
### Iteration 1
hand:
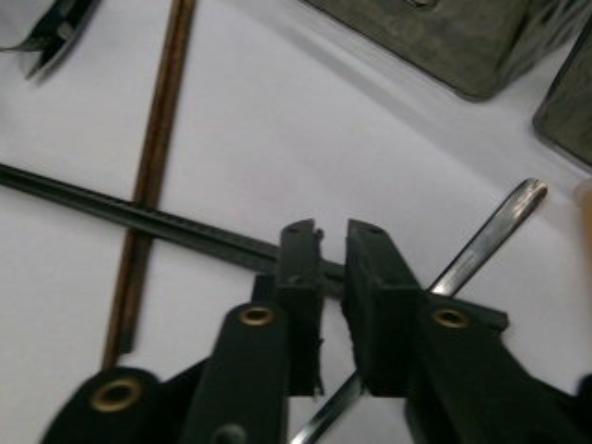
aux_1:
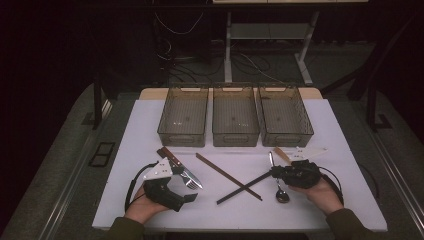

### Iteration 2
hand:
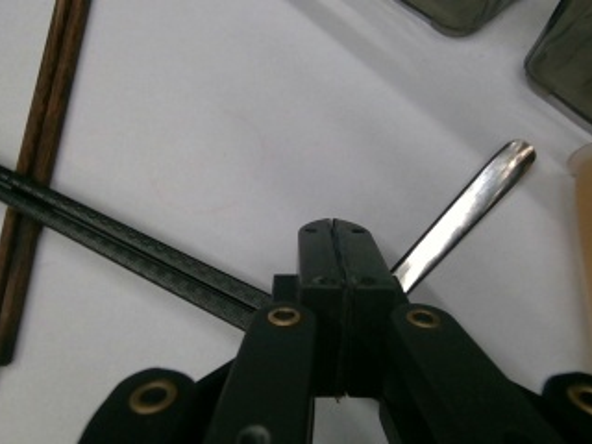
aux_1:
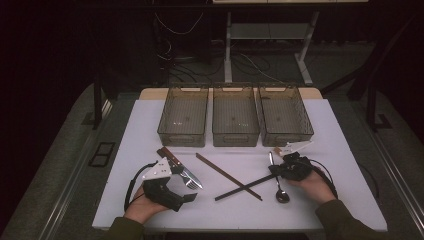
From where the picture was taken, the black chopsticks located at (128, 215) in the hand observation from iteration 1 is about 6.5 inches away.
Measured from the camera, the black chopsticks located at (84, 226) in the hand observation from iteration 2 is 4.9 inches away.
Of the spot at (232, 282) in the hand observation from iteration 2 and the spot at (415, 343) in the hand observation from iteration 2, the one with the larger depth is the spot at (232, 282) in the hand observation from iteration 2.
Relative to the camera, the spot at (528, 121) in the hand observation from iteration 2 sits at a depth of 5.0 inches.
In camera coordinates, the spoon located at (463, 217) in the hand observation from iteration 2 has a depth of 4.6 inches.
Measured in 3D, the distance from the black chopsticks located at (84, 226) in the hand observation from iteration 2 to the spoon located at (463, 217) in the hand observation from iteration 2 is 4.5 inches.
